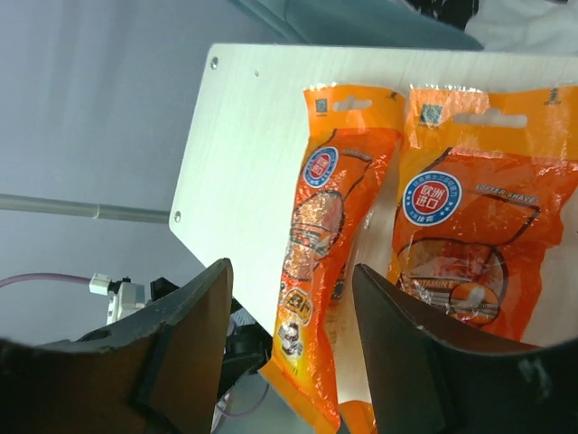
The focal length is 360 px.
How far does the camera sit from the spot at pixel [564, 145]? roughly 11.7 cm
The spot at pixel [141, 347] and the spot at pixel [428, 282]: how much farther off is the second one? roughly 8.2 cm
Which sits further from the lens, the spot at pixel [143, 200] or the spot at pixel [394, 178]? the spot at pixel [143, 200]
Please give distance of the spot at pixel [564, 145] from the spot at pixel [394, 178]. roughly 7.3 cm
Give the depth of the spot at pixel [556, 224] relative to the camera. roughly 12.0 cm
Between the spot at pixel [141, 347] and the spot at pixel [556, 224], how far is it? roughly 13.2 cm
In this picture, how far from the camera is the spot at pixel [144, 380]? roughly 6.3 cm
How far would I have to move to get from the spot at pixel [143, 200] to the spot at pixel [144, 380] in a straight line? roughly 74.5 cm
